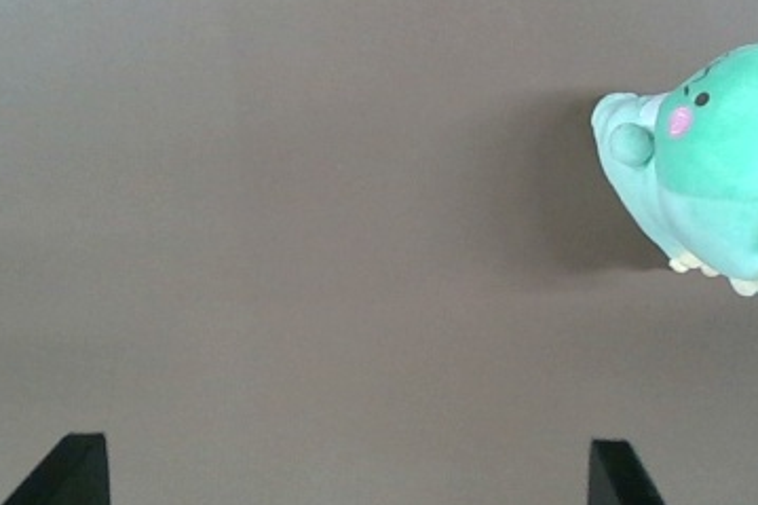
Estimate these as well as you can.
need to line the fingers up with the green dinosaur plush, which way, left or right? right
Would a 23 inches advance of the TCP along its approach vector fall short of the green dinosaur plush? no
